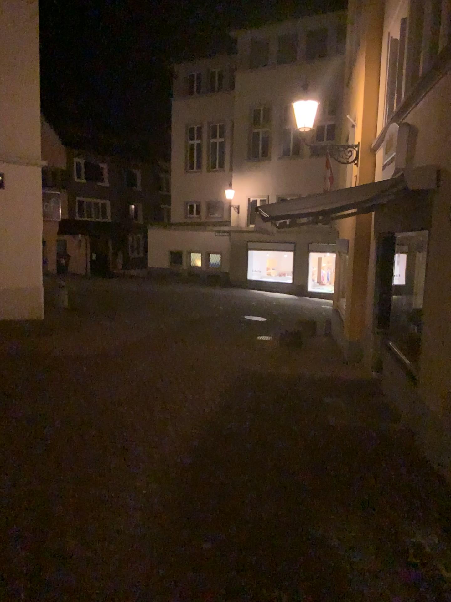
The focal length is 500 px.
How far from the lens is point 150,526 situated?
3092mm

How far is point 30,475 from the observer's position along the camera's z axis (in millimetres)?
3602

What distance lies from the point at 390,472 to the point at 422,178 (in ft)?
8.46

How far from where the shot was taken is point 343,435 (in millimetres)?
4820

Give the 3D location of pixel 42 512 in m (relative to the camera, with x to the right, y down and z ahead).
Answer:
(-1.13, 1.35, 3.12)

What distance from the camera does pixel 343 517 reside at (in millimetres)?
3258

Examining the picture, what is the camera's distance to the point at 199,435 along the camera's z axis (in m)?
4.77

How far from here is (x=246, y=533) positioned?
304 centimetres

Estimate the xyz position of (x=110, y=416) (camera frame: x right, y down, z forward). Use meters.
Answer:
(-1.13, 1.20, 4.96)

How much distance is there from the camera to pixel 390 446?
4.53 meters

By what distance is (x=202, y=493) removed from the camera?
3.59 m

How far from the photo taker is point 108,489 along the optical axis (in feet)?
11.5

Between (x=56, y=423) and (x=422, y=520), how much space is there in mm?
3157

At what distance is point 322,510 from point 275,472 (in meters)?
0.67

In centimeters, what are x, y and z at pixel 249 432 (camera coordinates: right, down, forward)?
(24, 134, 488)
